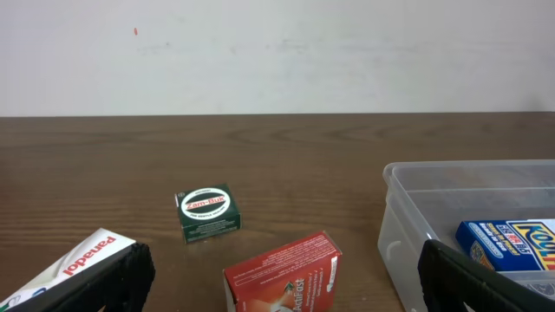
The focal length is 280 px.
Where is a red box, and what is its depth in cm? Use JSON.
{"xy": [284, 281], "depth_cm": 19.5}
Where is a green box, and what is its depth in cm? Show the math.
Pixel: (209, 212)
Edge pixels: (180, 218), (235, 205)
Size in the image = √((235 - 180)² + (218 - 205)²) = 57 px
Real size ≈ 6.1 cm
Distance from the camera = focal length · real size / size in the image = 280 · 6.1 / 57 = 30.0 cm
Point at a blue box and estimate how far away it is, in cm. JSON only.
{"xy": [512, 245], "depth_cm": 27.3}
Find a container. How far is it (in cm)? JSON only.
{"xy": [444, 193], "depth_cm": 28.7}
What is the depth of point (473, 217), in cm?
30.9
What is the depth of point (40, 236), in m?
0.309
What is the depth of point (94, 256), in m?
0.258
